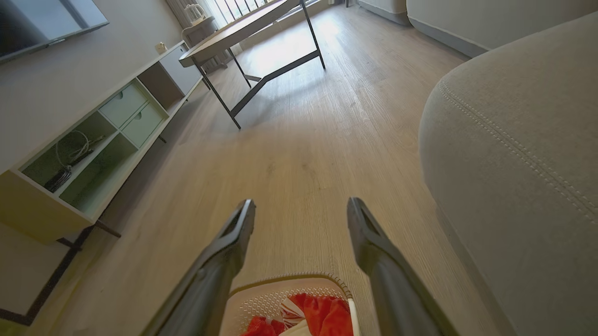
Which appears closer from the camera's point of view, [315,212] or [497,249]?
[497,249]

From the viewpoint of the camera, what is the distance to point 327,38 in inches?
78.36

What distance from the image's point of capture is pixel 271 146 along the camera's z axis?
3.750ft

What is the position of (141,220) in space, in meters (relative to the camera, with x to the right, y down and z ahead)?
(-0.815, 0.279, 1.188)

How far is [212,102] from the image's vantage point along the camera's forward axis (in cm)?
212.4

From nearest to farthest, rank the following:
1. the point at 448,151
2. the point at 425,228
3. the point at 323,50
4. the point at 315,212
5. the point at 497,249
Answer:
the point at 497,249
the point at 448,151
the point at 425,228
the point at 315,212
the point at 323,50

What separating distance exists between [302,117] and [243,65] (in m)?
1.73

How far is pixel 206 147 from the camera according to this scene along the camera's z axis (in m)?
1.47

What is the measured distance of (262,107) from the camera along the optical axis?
1.54 m

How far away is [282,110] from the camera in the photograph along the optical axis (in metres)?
1.38

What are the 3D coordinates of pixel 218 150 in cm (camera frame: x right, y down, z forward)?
(-47.4, -9.9, 137.2)

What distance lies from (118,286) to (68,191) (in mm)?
777

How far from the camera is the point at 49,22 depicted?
1.36 metres

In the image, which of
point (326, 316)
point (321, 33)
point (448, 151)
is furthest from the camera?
point (321, 33)

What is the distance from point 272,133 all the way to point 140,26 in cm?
214.6

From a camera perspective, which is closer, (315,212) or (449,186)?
(449,186)

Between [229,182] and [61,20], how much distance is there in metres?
1.67

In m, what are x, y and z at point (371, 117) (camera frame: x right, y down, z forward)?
(0.306, -0.207, 0.966)

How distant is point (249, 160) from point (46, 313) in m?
1.19

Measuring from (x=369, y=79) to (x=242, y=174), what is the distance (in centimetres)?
80.8

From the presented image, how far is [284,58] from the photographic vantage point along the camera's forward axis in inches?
81.78

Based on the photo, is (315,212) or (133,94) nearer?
(315,212)

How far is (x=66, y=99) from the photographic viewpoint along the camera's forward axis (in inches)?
55.21
